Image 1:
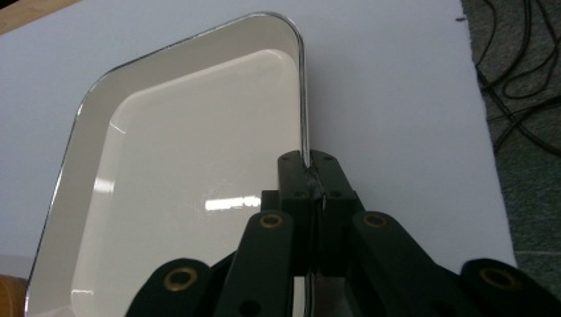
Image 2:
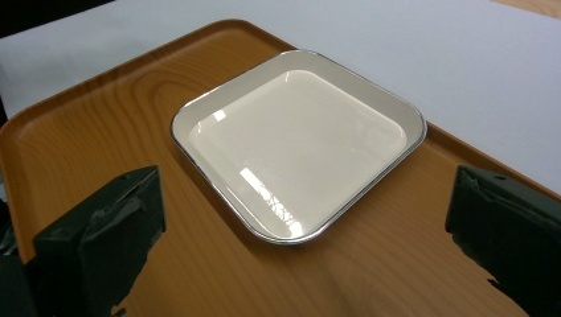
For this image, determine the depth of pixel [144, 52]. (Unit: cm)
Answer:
The camera is 33.9 cm from pixel [144, 52].
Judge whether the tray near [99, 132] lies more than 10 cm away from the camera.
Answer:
Yes
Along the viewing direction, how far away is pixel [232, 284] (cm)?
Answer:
The depth is 16.4 cm.
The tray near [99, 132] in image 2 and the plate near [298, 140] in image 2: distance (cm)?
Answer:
The distance is about 17.6 cm.
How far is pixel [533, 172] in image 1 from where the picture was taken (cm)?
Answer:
About 58.7 cm.
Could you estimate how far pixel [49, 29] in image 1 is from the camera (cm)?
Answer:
Close to 27.3 cm.
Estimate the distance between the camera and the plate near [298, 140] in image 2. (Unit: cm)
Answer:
That's 22.5 cm.
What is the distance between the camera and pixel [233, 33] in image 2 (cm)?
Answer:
The camera is 33.9 cm from pixel [233, 33] in image 2.
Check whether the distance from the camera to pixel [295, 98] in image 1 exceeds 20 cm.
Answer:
No
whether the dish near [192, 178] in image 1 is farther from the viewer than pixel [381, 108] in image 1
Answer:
Yes
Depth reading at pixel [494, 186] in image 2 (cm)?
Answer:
Depth: 7.1 cm.
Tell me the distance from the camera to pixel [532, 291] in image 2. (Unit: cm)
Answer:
Pixel [532, 291] in image 2 sits about 6.1 cm away.
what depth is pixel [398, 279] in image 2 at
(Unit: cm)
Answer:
Looks like 15.7 cm.
